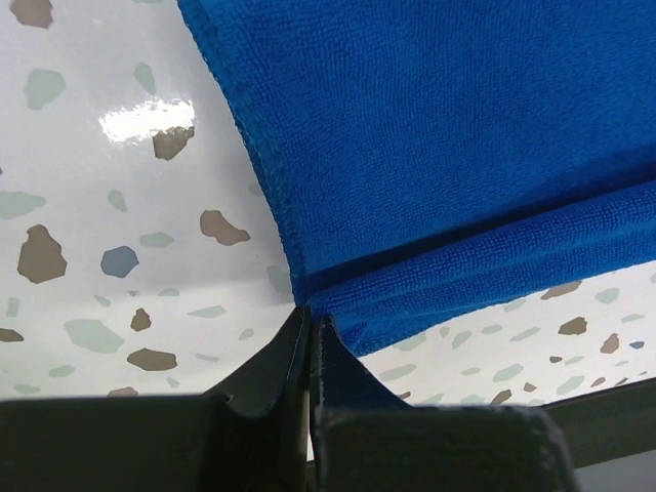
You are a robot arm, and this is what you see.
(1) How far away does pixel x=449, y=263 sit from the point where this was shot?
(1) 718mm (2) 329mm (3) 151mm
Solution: (3)
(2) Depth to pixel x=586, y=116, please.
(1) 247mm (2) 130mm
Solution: (2)
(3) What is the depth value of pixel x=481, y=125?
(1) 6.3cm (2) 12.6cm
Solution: (2)
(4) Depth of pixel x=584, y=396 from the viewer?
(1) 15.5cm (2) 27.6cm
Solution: (2)
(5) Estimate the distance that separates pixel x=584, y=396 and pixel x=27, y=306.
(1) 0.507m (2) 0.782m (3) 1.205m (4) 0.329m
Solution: (4)
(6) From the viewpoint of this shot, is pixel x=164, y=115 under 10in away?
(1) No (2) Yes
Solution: (2)
